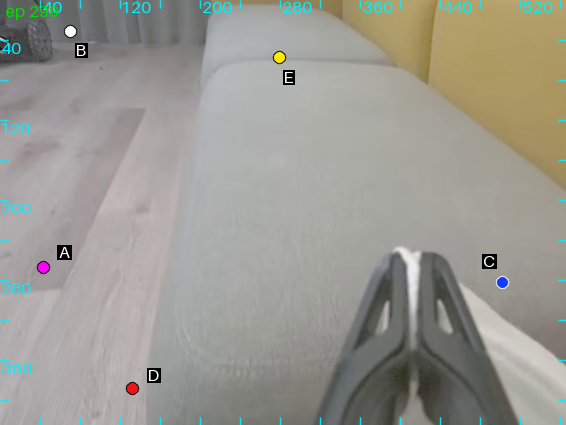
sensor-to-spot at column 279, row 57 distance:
141 cm
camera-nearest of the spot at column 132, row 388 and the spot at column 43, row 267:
The spot at column 132, row 388
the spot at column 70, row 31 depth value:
335 cm
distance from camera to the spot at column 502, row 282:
47 cm
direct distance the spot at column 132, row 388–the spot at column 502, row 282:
63 cm
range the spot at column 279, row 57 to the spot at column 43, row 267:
75 cm
